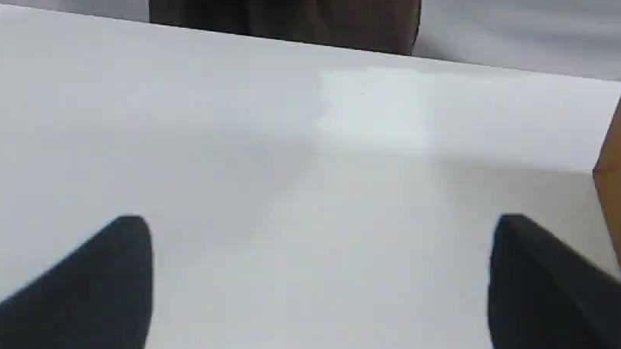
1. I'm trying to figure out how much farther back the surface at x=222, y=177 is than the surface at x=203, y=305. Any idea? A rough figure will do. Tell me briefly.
Around 9 cm, I think.
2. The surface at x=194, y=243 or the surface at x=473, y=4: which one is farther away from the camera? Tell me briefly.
The more distant is the surface at x=473, y=4.
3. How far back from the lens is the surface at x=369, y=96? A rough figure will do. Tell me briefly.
Depth: 57 cm.
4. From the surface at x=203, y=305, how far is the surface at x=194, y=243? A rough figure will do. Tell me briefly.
Around 5 cm, point to point.
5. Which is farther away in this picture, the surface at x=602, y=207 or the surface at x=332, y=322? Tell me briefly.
The surface at x=602, y=207 sits farther back.
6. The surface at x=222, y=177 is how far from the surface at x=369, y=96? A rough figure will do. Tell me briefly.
About 17 cm apart.
